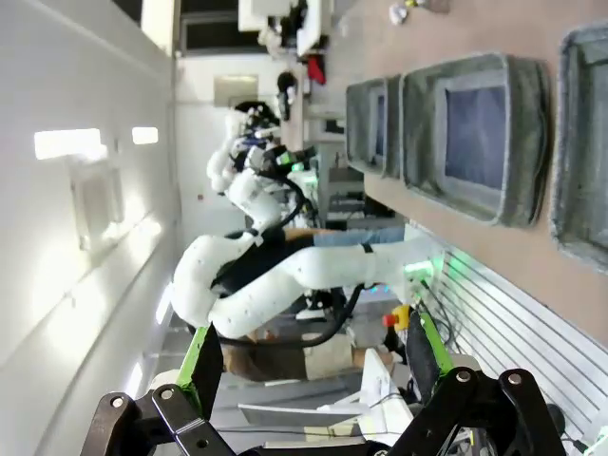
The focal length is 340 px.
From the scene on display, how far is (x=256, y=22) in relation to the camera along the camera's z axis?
15.205 feet

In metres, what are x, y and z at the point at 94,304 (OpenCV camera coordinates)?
(-1.683, 0.547, 2.432)

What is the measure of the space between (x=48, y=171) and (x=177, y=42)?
4.33m

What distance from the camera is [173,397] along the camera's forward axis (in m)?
0.09

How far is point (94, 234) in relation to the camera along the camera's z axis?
8.476 ft

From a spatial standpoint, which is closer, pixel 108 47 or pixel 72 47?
pixel 72 47

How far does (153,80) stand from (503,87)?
506.6 cm

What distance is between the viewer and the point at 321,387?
3836 millimetres

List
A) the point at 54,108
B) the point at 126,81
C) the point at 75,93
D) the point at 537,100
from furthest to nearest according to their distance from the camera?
the point at 126,81 > the point at 75,93 > the point at 54,108 > the point at 537,100

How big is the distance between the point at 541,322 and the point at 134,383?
3.47 m

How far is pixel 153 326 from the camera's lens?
3.87 meters

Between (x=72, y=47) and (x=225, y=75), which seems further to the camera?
(x=225, y=75)

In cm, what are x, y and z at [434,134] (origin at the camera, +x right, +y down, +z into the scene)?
(24.9, -19.3, 60.2)

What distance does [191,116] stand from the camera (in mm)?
5379

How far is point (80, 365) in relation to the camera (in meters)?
2.05

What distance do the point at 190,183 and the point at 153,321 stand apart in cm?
254.5

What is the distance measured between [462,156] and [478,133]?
6.1cm

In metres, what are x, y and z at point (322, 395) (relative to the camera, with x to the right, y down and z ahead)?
(0.240, 1.881, 3.824)

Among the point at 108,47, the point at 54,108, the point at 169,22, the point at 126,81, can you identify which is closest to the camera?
the point at 54,108

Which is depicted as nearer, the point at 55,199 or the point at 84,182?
the point at 55,199

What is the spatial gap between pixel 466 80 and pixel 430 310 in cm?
66.9

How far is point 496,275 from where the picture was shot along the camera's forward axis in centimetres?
66.0

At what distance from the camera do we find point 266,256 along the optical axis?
43.91 inches
